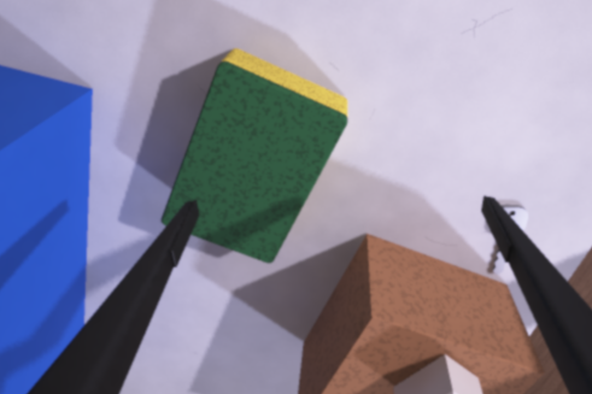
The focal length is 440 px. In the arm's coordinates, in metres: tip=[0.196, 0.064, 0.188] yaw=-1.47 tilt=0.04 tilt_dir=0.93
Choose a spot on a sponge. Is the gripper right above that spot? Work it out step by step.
Sponge: at (256, 154)
Going straight down, the gripper lands at: (343, 113)
Gap right in the picture ≈ -0.044 m
Gap up in the picture ≈ -0.011 m
Picture right, in the arm's axes = (cos(yaw), sin(yaw)) = (cos(-1.47), sin(-1.47)) = (0.101, -0.995)
Picture up, in the arm's axes = (-sin(yaw), cos(yaw)) = (0.995, 0.101)
Move = gap right · picture right + gap up · picture up = -0.044 · (0.101, -0.995) + (-0.011) · (0.995, 0.101) = (-0.015, 0.043) m
Goal = tip + move = (0.196, 0.064) + (-0.015, 0.043) = (0.181, 0.107) m
Distance to move = √((-0.015)² + 0.043²) = 0.046 m
Lined up (within 0.02 m)? 0.046 ≥ 0.02, so no
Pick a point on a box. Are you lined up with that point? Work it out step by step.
Box: at (408, 331)
Going straight down, the gripper lands at: (343, 113)
Gap right in the picture ≈ 0.034 m
Gap up in the picture ≈ -0.096 m
Picture right, in the arm's axes = (cos(yaw), sin(yaw)) = (cos(-1.47), sin(-1.47)) = (0.101, -0.995)
Picture up, in the arm's axes = (-sin(yaw), cos(yaw)) = (0.995, 0.101)
Move = gap right · picture right + gap up · picture up = 0.034 · (0.101, -0.995) + (-0.096) · (0.995, 0.101) = (-0.092, -0.044) m
Goal = tip + move = (0.196, 0.064) + (-0.092, -0.044) = (0.104, 0.020) m
Distance to move = √((-0.092)² + (-0.044)²) = 0.102 m
Lined up (within 0.02 m)? 0.102 ≥ 0.02, so no
